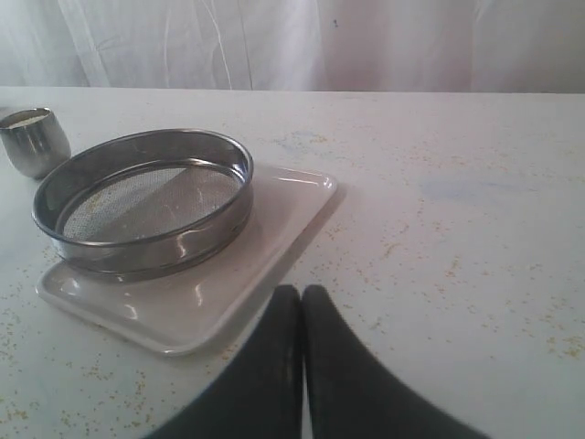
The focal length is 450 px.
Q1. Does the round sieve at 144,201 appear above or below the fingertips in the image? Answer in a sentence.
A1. The round sieve at 144,201 appears above the fingertips in the image.

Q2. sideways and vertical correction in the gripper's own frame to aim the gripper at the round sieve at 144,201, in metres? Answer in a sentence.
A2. The sideways and vertical offset from the gripper's axis to the round sieve at 144,201 is 0.159 metres to the left and 0.100 metres down.

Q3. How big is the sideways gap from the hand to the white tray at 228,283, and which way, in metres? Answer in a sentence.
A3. The horizontal offset in the image from the tool tip to the white tray at 228,283 is 0.052 metres to the left.

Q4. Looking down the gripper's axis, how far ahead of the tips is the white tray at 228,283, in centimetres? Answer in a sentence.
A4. Only counting the approach direction, the white tray at 228,283 is forward of the fingertip plane by 22.9 centimetres.

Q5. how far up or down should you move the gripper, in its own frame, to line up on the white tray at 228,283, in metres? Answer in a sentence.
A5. The gripper's vertical error to the white tray at 228,283, expressed in its own frame, is 0.123 metres down.

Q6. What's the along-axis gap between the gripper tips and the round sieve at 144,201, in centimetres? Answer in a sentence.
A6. Counting only the direction the gripper points, the round sieve at 144,201 is ahead of the jaw tips by 36.7 centimetres.

